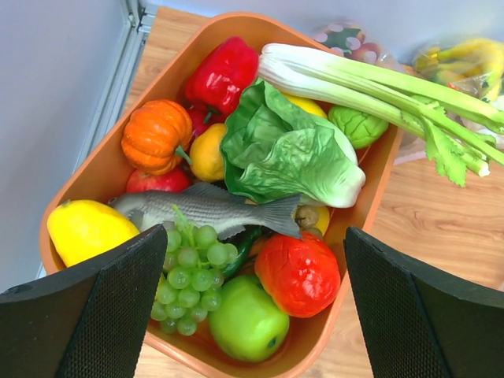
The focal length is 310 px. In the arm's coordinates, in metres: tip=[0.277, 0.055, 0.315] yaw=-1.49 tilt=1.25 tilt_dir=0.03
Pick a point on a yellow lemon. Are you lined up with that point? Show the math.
Yellow lemon: pixel (84, 227)
Where the gripper would land if it went straight down: (229, 276)
Offset right in the image ≈ -0.121 m
Offset up in the image ≈ 0.027 m
Image right, in the arm's axes = (cos(yaw), sin(yaw)) = (cos(-1.49), sin(-1.49)) = (0.081, -0.997)
Image up, in the arm's axes = (-sin(yaw), cos(yaw)) = (0.997, 0.081)
Move = offset right * image right + offset up * image up = -0.121 * (0.081, -0.997) + 0.027 * (0.997, 0.081) = (0.017, 0.123) m
Goal = tip + move = (0.277, 0.055) + (0.017, 0.123) = (0.294, 0.178) m
Length of the move = sqrt(0.017^2 + 0.123^2) = 0.124 m
Lined up (within 0.02 m)? 0.124 >= 0.02, so no
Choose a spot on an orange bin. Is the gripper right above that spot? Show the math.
Orange bin: pixel (100, 179)
Where the gripper would land if it went straight down: (229, 276)
Offset right in the image ≈ -0.136 m
Offset up in the image ≈ 0.090 m
Image right, in the arm's axes = (cos(yaw), sin(yaw)) = (cos(-1.49), sin(-1.49)) = (0.081, -0.997)
Image up, in the arm's axes = (-sin(yaw), cos(yaw)) = (0.997, 0.081)
Move = offset right * image right + offset up * image up = -0.136 * (0.081, -0.997) + 0.090 * (0.997, 0.081) = (0.079, 0.143) m
Goal = tip + move = (0.277, 0.055) + (0.079, 0.143) = (0.356, 0.198) m
Length of the move = sqrt(0.079^2 + 0.143^2) = 0.163 m
Lined up (within 0.02 m)? 0.163 >= 0.02, so no
